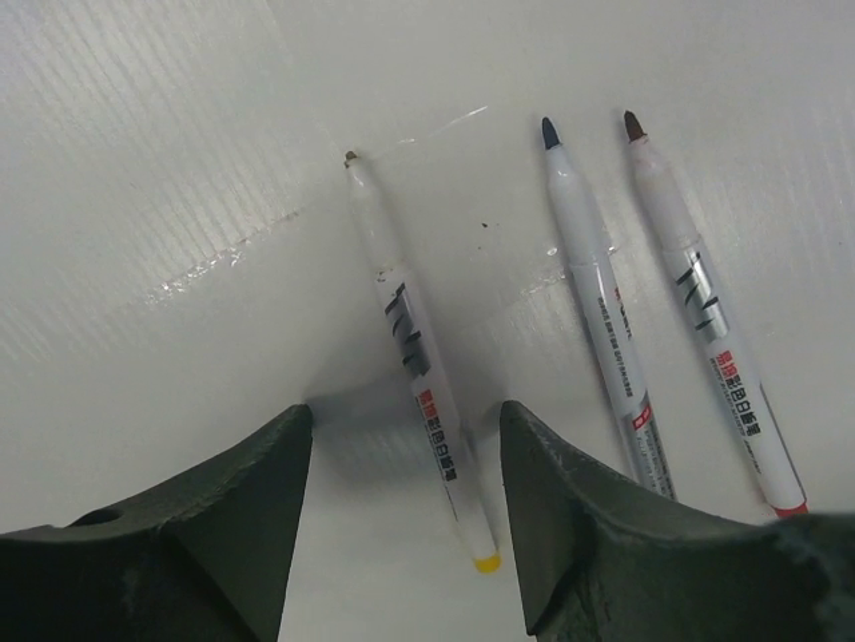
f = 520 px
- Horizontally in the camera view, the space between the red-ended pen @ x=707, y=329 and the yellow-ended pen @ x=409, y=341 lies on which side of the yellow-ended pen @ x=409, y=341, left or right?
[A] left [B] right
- B
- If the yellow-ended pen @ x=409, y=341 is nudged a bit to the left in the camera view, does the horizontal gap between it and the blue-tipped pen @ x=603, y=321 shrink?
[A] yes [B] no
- B
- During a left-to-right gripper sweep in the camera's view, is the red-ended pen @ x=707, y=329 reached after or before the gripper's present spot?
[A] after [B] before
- A
